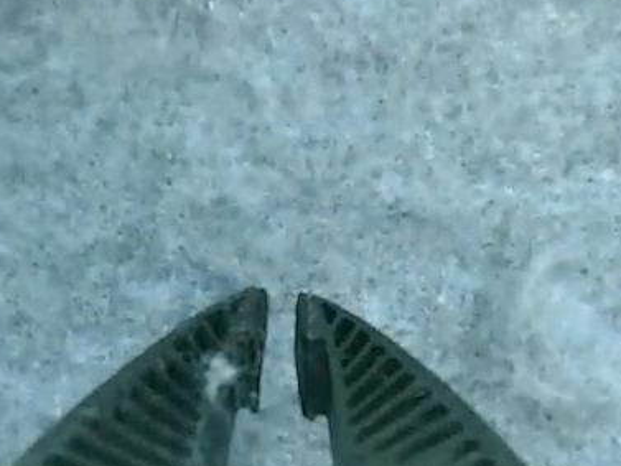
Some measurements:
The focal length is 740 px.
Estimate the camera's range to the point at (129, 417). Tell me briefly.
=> It's about 3.8 inches away.
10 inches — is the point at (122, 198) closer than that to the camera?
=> Yes
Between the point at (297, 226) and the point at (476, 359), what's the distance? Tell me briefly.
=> approx 1.6 inches
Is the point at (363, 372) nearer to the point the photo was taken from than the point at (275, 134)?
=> Yes
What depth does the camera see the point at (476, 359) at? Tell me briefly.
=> About 5.3 inches from the camera.
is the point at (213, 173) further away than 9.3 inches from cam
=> No
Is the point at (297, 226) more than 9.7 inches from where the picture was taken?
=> No
